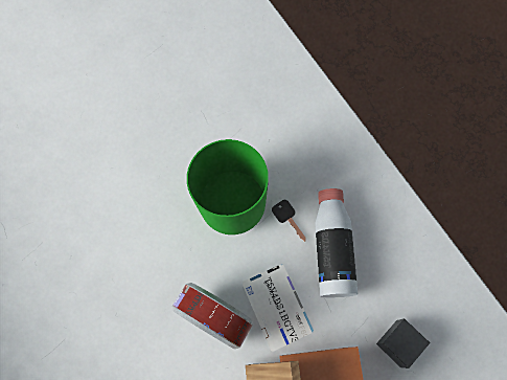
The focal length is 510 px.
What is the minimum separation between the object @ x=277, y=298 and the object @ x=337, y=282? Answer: 26 mm
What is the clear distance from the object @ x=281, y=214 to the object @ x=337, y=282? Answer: 15 mm
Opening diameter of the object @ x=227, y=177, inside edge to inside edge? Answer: 84 mm
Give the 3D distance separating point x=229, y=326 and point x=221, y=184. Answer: 189 mm
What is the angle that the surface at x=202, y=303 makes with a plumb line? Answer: 75 deg
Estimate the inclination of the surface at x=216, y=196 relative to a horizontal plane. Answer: 0 deg
